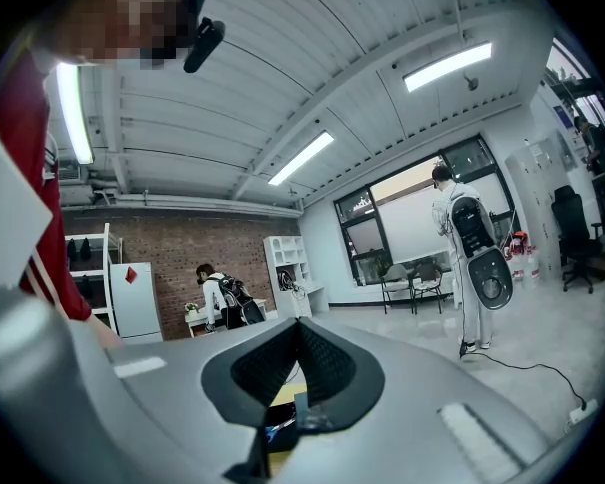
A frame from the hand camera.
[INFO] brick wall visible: YES.
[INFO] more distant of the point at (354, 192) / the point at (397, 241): The point at (354, 192).
